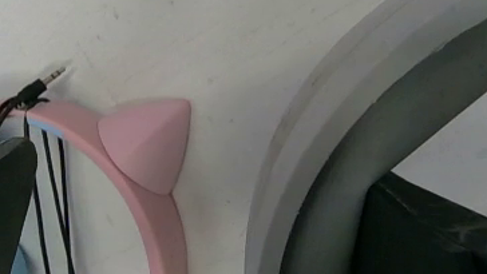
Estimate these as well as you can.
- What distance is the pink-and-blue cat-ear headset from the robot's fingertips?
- 4.5 inches
